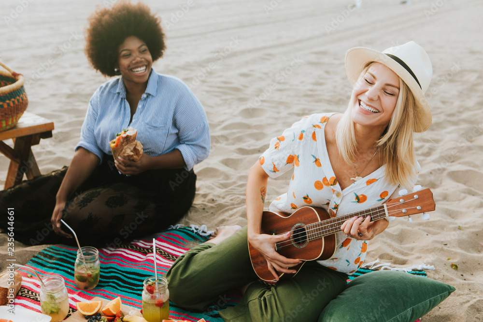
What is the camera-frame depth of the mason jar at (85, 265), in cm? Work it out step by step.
Edges: (87, 246), (87, 289)
Actual size across the line of sight ≈ 27.8 cm
Apparent size = 289 − 246 = 43 px
Focal length ≈ 390 px
Depth = focal length × actual size ÷ apparent size = 390 × 27.8 ÷ 43 = 252.1 cm
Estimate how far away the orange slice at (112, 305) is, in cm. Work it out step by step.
Edges: (103, 313), (121, 299)
Actual size across the line of sight ≈ 11.1 cm
Apparent size = √((121 − 103)² + (313 − 299)²) = 23 px
Depth = focal length × actual size ÷ apparent size = 390 × 11.1 ÷ 23 = 188.2 cm
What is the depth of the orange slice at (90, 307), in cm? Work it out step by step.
Edges: (76, 306), (101, 305)
Actual size across the line of sight ≈ 12.6 cm
Apparent size = √((101 − 76)² + (306 − 305)²) = 25 px
Depth = focal length × actual size ÷ apparent size = 390 × 12.6 ÷ 25 = 196.6 cm
